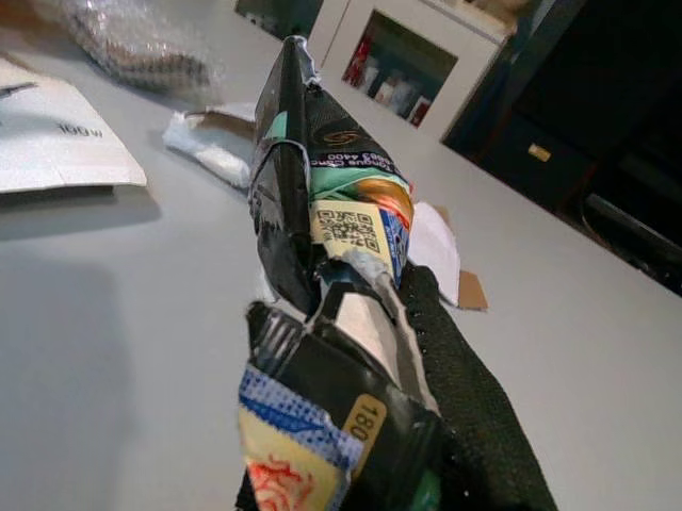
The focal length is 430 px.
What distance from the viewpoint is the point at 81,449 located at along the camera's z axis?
0.130 m

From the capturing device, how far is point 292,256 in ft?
0.222

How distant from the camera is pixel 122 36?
0.321m

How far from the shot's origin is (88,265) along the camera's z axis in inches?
7.29

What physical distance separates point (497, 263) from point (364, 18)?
822 millimetres

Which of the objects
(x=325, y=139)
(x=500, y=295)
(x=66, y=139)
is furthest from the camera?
(x=500, y=295)

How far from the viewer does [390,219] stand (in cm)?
8.0

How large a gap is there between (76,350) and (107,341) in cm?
1.1

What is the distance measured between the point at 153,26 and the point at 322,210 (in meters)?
0.344

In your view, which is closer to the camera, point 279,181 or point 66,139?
point 279,181

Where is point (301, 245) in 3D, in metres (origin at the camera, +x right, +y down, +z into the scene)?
(-0.006, 0.000, 0.068)

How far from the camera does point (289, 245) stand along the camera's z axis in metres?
0.068

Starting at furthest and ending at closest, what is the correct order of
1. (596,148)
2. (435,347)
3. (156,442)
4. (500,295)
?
1. (596,148)
2. (500,295)
3. (156,442)
4. (435,347)

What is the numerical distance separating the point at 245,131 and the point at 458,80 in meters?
0.810

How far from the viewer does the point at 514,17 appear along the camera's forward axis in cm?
113.1

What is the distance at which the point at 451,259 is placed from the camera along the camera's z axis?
0.327 meters

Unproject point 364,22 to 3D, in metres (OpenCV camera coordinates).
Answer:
(0.065, -0.522, 1.001)

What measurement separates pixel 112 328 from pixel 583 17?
41.08 inches

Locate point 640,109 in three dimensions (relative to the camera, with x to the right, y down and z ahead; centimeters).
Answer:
(61.8, -27.9, 86.7)

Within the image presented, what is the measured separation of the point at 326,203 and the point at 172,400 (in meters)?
0.115

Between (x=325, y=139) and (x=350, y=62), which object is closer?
(x=325, y=139)

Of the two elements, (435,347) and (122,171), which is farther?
(122,171)

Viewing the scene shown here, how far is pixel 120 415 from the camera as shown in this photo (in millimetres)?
142
